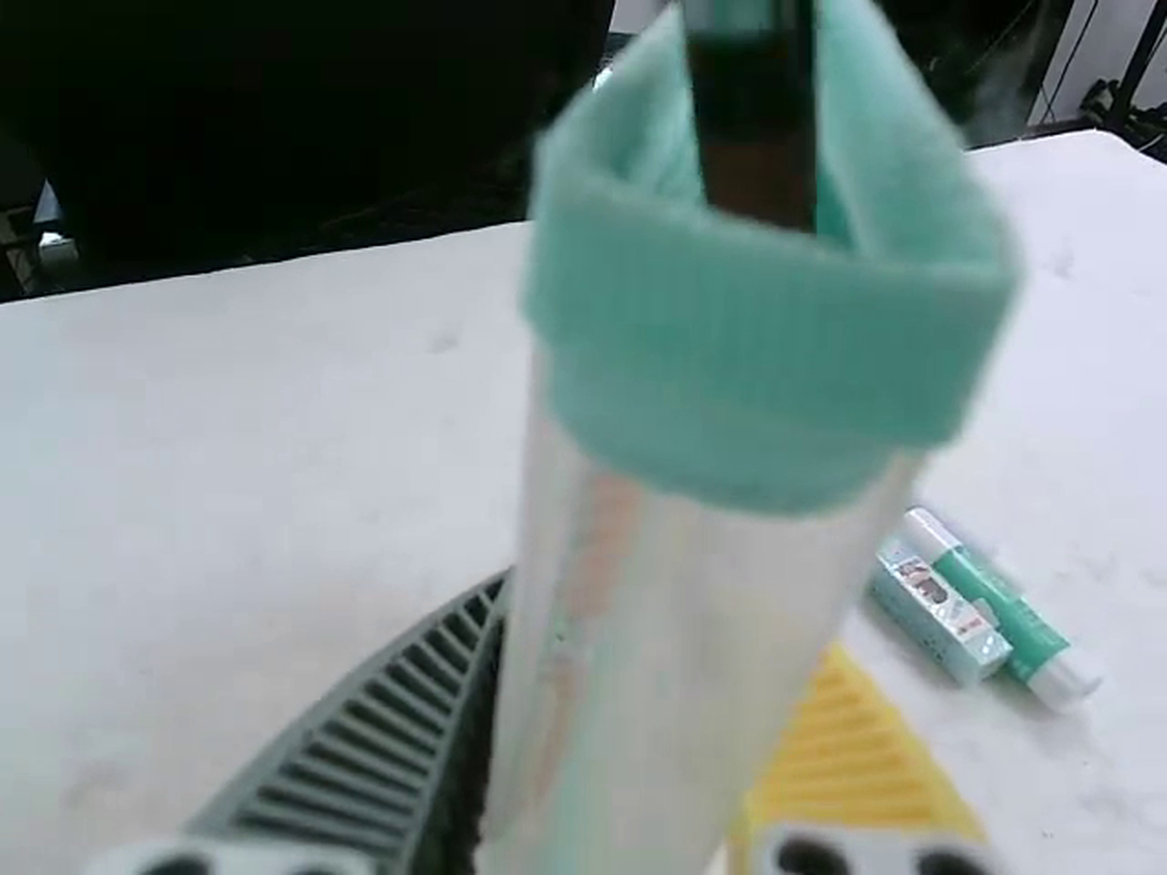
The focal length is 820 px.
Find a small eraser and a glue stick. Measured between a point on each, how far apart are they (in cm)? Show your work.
Small eraser: at (934, 611), depth: about 26.0 cm
Glue stick: at (994, 611), depth: about 26.1 cm
Offset across the image: about 1.9 cm
Depth offset = 26.1 - 26.0 = 0.1 cm
Straight-line distance = sqrt(offset across the image^2 + depth offset^2) = sqrt(1.9^2 + 0.1^2) = 1.9 cm
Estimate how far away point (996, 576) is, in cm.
27.0
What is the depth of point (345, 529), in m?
0.295
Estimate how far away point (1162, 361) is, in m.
0.394
